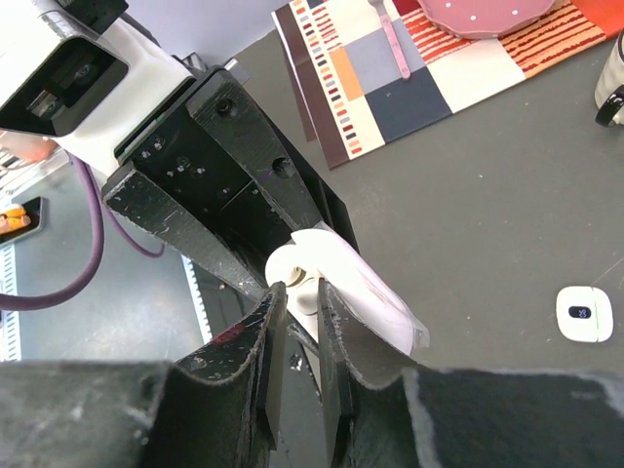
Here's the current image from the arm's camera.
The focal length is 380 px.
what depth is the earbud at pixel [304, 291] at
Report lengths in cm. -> 15.4 centimeters, roughly.
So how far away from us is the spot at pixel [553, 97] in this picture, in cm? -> Looks like 45.3 centimeters.
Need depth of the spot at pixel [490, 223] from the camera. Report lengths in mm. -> The spot at pixel [490, 223] sits about 439 millimeters away.
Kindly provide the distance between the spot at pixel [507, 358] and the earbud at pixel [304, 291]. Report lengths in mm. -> Best guess: 336 millimeters.
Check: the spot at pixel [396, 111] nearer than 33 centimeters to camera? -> Nope.
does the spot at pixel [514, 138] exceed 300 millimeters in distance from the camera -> Yep.
